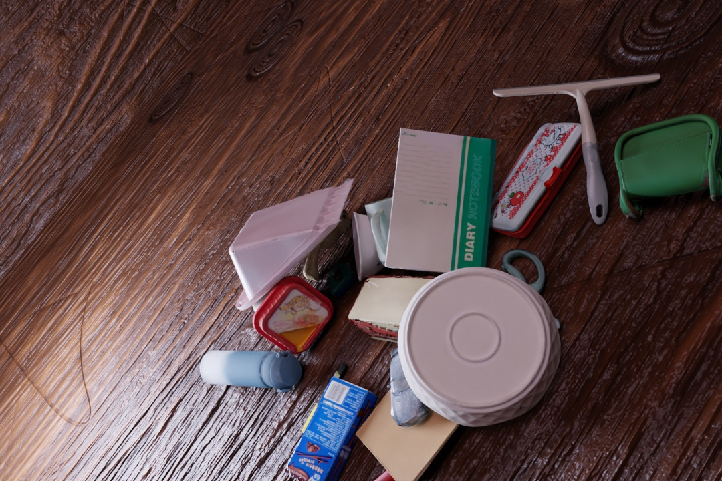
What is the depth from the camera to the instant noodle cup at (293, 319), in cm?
107.8
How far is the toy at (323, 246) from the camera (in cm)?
116.4
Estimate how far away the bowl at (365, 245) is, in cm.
104.4
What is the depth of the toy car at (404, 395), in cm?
84.0
